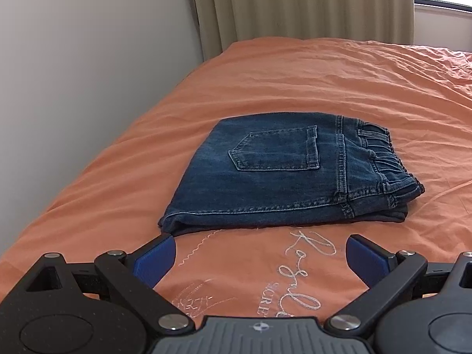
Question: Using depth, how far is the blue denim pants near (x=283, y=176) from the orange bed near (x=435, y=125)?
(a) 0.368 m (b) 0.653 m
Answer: a

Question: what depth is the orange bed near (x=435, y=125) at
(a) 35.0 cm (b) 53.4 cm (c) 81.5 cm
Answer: b

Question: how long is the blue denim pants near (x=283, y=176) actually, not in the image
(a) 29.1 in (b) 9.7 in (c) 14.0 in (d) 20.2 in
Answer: c

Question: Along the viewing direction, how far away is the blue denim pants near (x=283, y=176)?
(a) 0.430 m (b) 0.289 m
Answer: a

